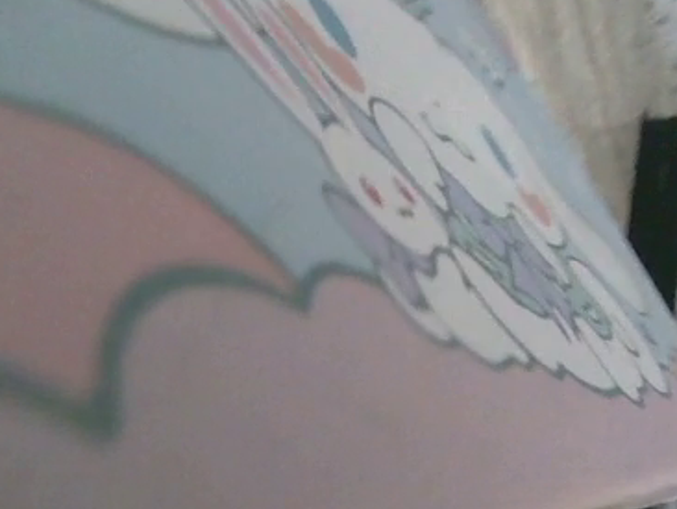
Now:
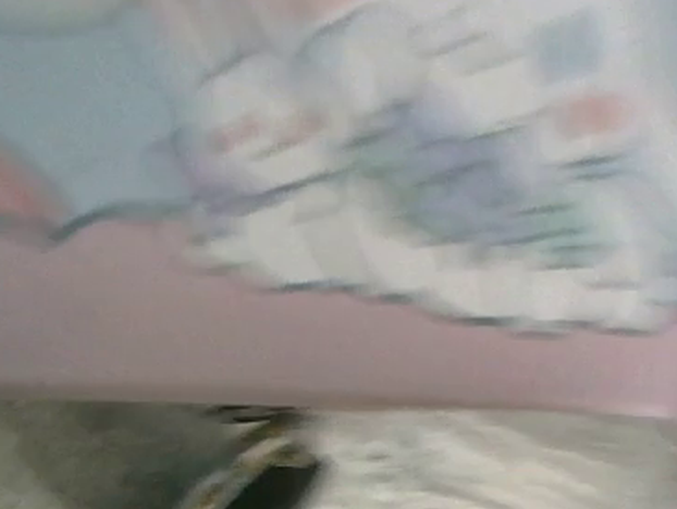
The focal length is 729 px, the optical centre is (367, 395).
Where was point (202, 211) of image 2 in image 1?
moved
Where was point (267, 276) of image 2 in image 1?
moved
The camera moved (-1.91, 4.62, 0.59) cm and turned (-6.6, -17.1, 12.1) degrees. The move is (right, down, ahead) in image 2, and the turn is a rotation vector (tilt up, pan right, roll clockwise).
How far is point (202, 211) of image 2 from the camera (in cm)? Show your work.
In image 1: it moved, so can't triangulate
Depth by eye ≈ 5.9 cm
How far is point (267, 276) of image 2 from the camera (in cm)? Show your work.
In image 1: it moved, so can't triangulate
Depth by eye ≈ 6.3 cm
